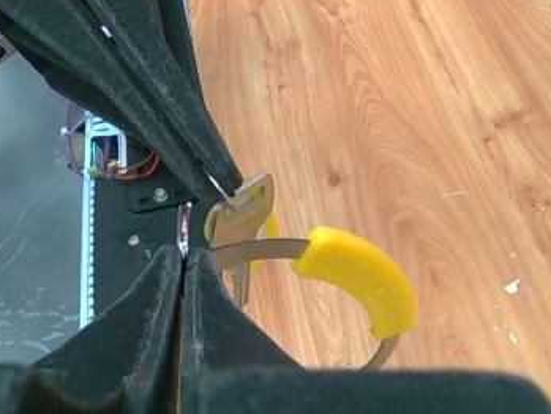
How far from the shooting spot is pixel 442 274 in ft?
1.692

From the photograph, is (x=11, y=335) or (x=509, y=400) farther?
(x=11, y=335)

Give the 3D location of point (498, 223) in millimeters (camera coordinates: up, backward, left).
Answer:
(-13, -533, -184)

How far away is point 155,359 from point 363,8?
0.669 m

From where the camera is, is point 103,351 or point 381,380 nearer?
point 381,380

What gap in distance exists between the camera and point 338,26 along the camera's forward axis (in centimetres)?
68.6

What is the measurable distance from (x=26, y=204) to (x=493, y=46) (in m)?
0.502

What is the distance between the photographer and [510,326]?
19.16 inches

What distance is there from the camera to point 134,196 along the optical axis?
59.1 centimetres

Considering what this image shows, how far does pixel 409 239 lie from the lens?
0.537 meters

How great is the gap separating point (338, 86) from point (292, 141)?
8.2cm

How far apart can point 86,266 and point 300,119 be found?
25.5cm

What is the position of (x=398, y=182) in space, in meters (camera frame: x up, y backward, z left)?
(0.023, -0.568, -0.110)

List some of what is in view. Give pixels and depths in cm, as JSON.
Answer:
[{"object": "brass-headed key", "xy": [242, 209], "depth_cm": 16.3}]

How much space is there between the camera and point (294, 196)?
0.575 metres

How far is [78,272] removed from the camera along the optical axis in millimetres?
560

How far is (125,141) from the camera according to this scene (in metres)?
0.639

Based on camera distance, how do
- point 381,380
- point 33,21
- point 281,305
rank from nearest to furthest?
point 381,380
point 33,21
point 281,305
